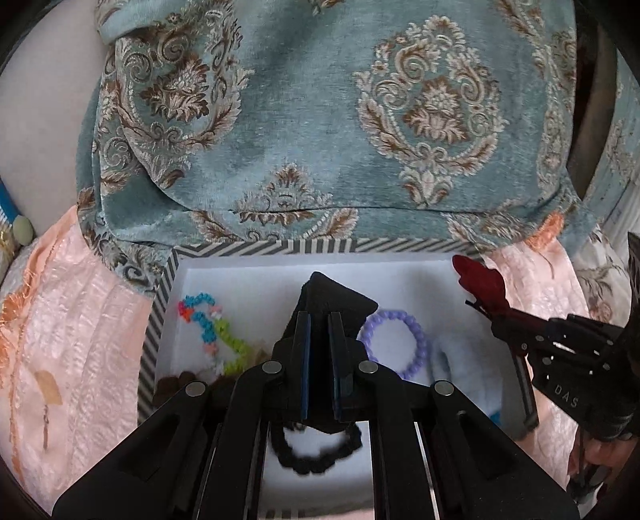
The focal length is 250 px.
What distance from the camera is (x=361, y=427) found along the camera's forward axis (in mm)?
160

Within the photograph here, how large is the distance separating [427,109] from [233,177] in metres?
0.244

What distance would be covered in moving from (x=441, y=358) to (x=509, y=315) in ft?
0.253

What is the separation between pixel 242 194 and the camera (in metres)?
0.268

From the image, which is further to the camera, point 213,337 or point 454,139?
point 454,139

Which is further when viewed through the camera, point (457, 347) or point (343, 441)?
point (457, 347)

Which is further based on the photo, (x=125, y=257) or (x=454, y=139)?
(x=454, y=139)

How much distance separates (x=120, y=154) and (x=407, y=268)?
35.2cm

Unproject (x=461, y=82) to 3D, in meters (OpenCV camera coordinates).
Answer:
(0.181, -0.226, 0.207)

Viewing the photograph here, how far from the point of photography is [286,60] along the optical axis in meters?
0.187

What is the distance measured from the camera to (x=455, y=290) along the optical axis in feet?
0.810

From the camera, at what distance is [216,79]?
19.3cm

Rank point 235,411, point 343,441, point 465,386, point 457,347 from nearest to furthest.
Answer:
1. point 235,411
2. point 343,441
3. point 465,386
4. point 457,347

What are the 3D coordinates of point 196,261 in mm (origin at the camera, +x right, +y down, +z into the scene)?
(-121, -2, 229)

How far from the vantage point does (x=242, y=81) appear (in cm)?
18.5

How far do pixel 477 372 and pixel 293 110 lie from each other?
12.78 inches

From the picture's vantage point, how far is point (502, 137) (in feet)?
0.775

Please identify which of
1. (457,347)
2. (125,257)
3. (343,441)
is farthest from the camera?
(125,257)

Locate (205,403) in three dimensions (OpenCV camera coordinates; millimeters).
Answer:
(-33, 42, 59)

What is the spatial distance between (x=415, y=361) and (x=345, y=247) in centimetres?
12.8

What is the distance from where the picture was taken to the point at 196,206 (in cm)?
26.7

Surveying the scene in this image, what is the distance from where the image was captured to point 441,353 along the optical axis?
199mm

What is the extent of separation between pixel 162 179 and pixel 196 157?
1.86 inches
